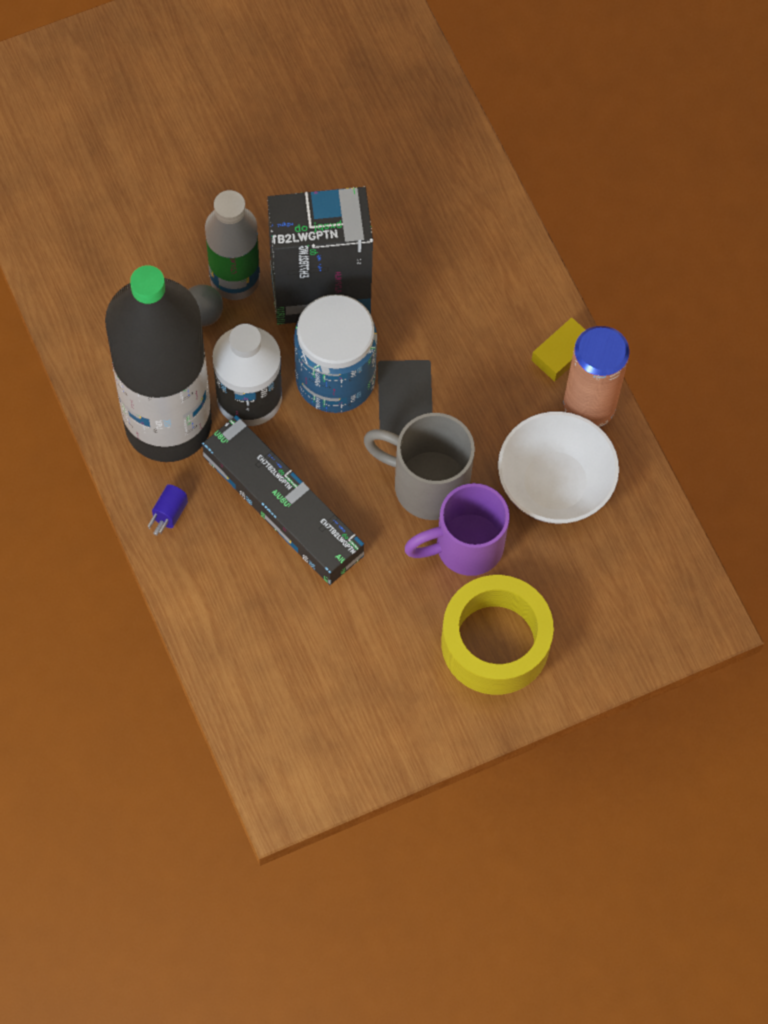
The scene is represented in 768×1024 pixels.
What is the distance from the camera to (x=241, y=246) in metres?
2.510

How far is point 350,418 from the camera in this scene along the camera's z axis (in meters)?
2.564

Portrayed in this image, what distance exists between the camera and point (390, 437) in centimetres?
246.8

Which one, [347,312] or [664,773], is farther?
[664,773]

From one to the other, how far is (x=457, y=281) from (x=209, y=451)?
0.325m

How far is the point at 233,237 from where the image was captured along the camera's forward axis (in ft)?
8.199

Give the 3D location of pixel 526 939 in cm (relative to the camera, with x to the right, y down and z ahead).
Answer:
(17.1, 51.3, 305.6)

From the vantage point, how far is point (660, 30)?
3536 millimetres

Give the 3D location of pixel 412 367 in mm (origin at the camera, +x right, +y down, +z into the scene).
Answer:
(29, -147, 2585)

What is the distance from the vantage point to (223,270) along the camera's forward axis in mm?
2553

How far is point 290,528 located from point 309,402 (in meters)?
0.150

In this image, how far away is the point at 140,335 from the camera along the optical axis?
2.308 metres

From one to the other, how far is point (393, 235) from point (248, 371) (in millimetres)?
273

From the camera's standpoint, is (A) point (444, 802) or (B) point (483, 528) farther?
(A) point (444, 802)

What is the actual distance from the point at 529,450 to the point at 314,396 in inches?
8.71

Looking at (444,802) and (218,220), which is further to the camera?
(444,802)

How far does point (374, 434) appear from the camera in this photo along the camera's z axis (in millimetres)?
2475
